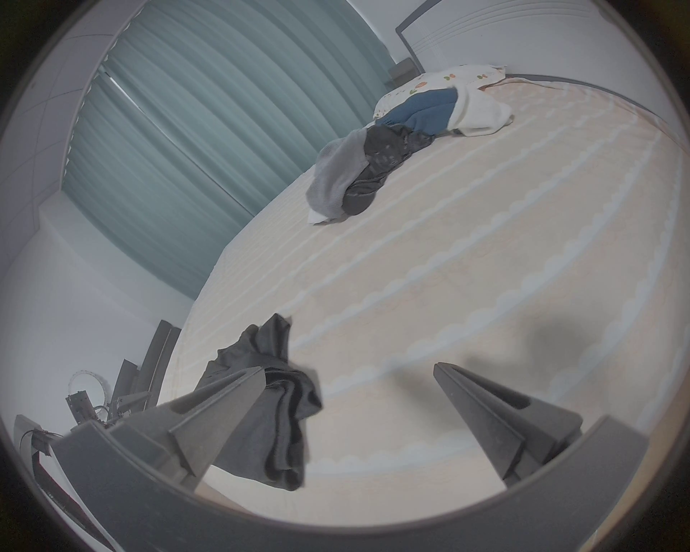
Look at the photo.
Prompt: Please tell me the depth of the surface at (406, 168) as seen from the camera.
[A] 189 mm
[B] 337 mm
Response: [B]

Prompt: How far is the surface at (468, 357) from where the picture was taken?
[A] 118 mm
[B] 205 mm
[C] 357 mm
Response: [A]

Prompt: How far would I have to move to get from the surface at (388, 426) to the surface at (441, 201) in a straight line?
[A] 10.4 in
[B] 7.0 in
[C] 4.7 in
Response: [A]

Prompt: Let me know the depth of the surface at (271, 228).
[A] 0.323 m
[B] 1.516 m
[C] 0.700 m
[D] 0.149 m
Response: [C]

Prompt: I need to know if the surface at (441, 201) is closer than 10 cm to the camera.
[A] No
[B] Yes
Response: [A]

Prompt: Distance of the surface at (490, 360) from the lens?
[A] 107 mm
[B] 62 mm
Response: [A]

